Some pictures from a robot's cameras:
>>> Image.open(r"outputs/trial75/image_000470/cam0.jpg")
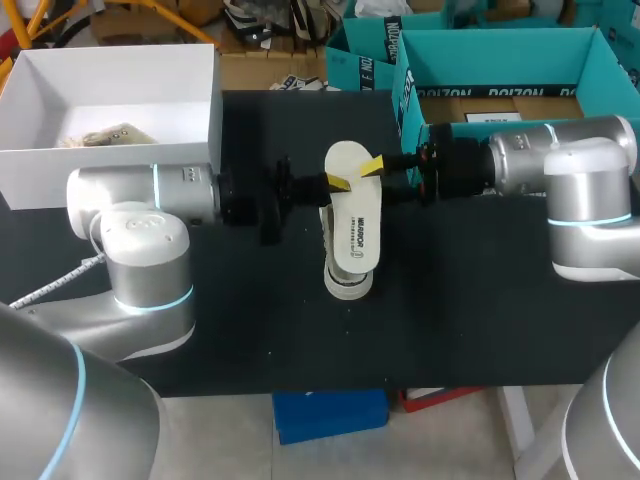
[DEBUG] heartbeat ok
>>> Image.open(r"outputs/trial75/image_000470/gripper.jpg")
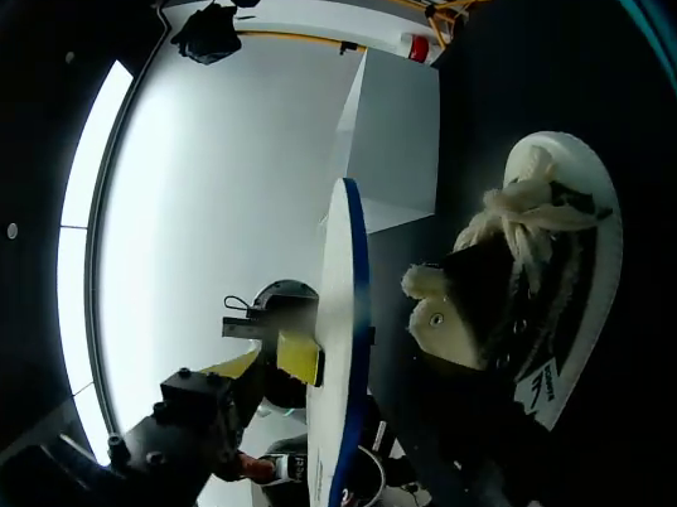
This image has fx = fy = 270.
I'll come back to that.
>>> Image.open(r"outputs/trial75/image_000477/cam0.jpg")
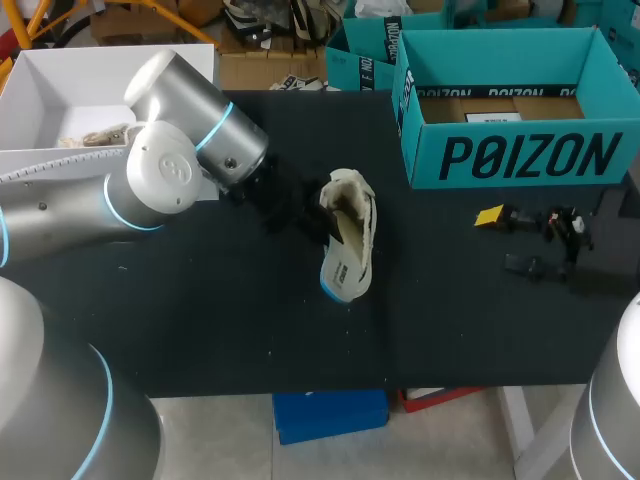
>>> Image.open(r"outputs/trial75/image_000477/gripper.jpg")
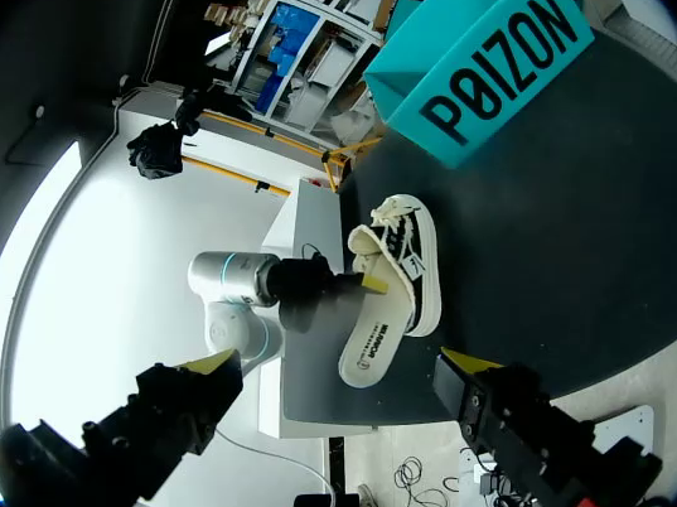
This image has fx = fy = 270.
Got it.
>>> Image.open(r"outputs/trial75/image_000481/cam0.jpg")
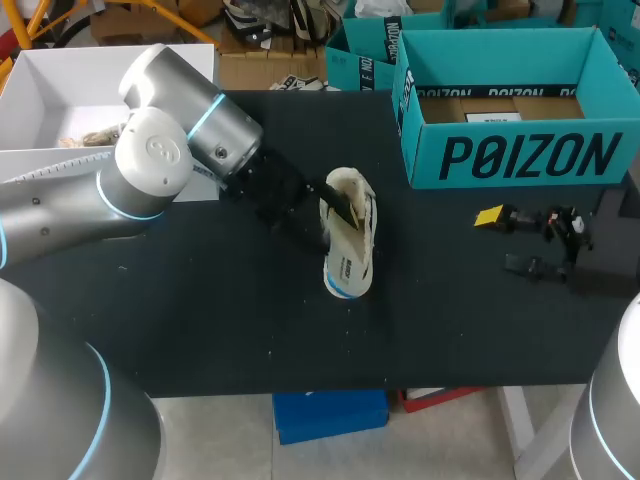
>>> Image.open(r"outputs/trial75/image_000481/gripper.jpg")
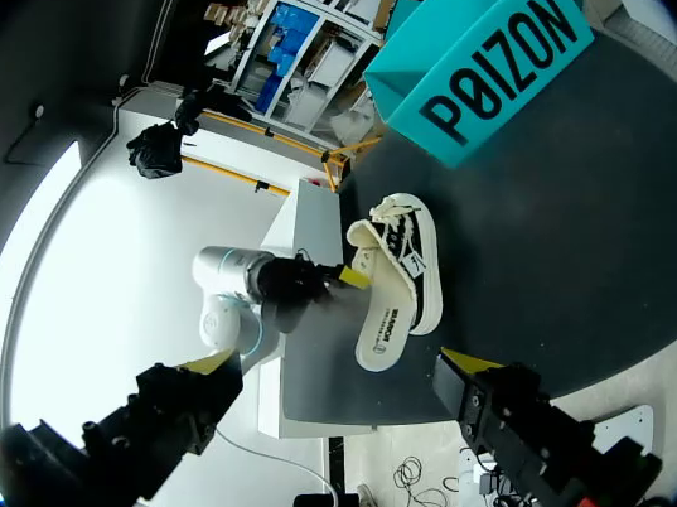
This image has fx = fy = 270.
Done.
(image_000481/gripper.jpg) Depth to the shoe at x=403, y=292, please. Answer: 368 mm
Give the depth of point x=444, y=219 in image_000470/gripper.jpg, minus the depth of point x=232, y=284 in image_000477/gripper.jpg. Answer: -84 mm
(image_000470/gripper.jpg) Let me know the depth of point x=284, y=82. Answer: 1525 mm
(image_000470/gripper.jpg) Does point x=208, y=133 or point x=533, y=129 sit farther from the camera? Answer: point x=208, y=133
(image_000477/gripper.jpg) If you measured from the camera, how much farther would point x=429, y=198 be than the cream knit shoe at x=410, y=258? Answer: 77 mm
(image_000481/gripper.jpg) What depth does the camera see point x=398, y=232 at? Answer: 403 mm
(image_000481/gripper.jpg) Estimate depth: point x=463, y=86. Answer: 284 mm
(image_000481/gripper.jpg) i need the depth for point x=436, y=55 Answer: 449 mm
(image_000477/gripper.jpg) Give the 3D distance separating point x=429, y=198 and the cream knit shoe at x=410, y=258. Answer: 144 mm
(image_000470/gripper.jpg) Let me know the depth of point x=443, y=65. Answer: 367 mm
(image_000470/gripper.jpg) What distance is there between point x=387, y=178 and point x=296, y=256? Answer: 1292 mm
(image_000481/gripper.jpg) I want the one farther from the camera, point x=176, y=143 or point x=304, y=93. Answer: point x=304, y=93
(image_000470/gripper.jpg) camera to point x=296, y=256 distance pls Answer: 1610 mm
